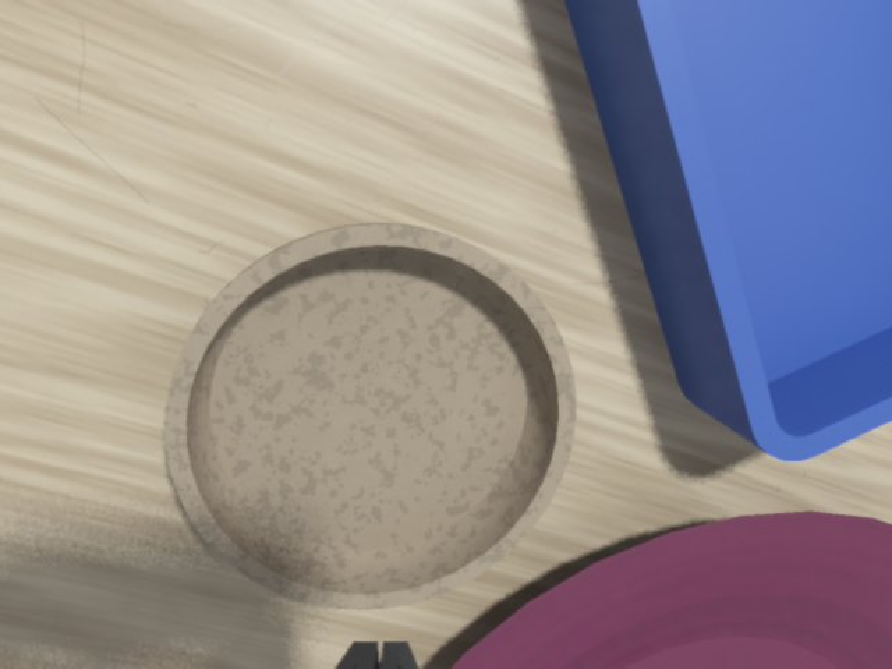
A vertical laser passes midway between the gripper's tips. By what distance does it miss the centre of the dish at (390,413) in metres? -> 0.009 m
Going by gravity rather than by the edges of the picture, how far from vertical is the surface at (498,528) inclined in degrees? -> 5°
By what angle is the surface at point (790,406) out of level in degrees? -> 90°
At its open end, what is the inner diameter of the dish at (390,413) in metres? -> 0.085 m
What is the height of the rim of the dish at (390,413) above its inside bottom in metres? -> 0.014 m
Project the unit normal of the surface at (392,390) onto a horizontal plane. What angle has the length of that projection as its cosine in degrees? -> 90°
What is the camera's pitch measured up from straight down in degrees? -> 19°
